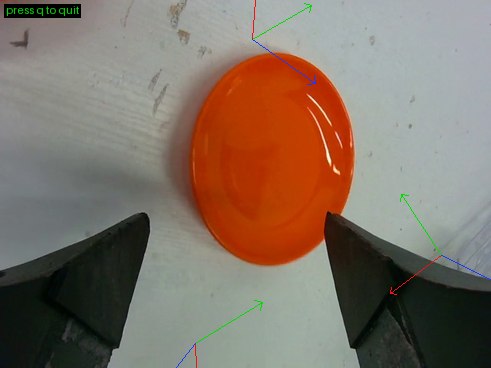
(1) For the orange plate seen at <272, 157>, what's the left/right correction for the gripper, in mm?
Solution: 26 millimeters right
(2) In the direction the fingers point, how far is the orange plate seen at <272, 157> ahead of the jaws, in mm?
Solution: about 88 millimeters
